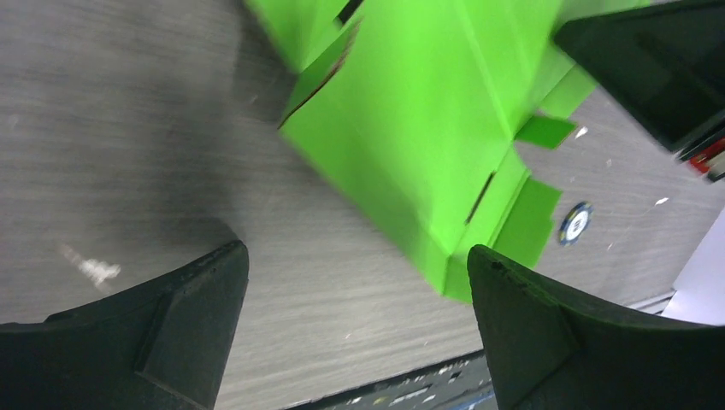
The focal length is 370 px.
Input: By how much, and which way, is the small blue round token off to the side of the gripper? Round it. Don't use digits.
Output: eighteen centimetres to the right
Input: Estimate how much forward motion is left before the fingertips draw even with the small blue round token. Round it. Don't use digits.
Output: ten centimetres
